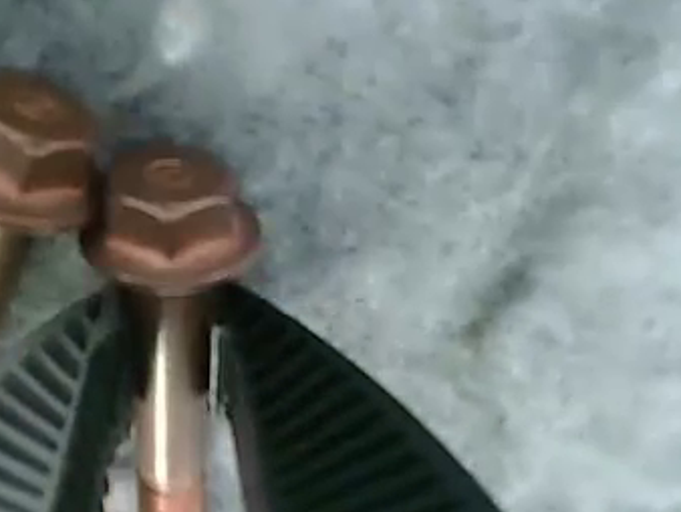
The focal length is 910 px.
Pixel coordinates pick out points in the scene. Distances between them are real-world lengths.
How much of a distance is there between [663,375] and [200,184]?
3.17 inches

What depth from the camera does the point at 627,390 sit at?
145mm

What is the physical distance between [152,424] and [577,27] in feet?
0.245

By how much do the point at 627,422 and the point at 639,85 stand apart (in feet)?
0.181

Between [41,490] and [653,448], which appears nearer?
[41,490]

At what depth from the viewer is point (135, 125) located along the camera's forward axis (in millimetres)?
115

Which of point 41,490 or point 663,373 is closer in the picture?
point 41,490

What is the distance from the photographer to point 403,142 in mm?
121

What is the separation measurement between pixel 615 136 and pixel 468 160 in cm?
1.9

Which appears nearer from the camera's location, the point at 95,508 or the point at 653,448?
the point at 95,508

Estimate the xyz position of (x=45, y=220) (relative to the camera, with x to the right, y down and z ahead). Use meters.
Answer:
(-0.033, -0.004, 0.100)

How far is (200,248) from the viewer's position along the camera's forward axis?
0.337 feet

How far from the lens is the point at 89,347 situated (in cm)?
10.6

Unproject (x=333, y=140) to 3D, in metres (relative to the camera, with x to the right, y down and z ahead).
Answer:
(-0.001, -0.015, 0.119)

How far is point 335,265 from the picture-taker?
0.422 ft

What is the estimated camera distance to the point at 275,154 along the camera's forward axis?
11.9 cm

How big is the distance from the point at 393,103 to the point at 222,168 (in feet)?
0.082

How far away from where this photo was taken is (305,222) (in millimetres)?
125

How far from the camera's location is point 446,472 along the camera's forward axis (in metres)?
0.092

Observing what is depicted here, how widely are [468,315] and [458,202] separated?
0.018 m

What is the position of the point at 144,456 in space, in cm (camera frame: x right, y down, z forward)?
(-2.7, 2.7, 12.3)
